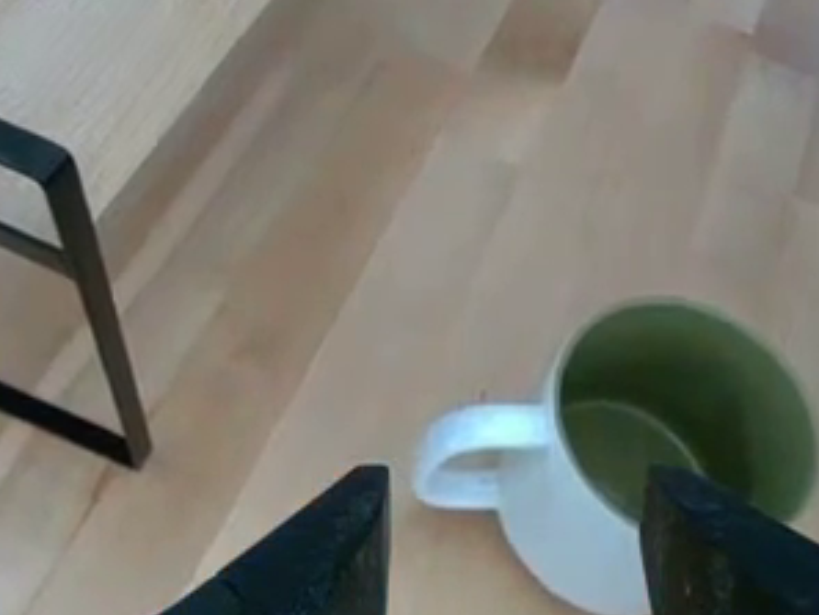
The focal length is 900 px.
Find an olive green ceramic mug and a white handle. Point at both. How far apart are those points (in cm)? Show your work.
Olive green ceramic mug: at (671, 387), depth: about 36.1 cm
White handle: at (481, 428), depth: about 30.3 cm
Offset across the image: about 8.1 cm
Depth offset = 36.1 - 30.3 = 5.8 cm
Distance = sqrt(offset across the image^2 + depth offset^2) = sqrt(8.1^2 + 5.8^2) = 10.0 cm
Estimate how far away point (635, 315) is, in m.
0.327
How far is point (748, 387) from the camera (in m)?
0.338
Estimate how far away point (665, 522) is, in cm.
9.5
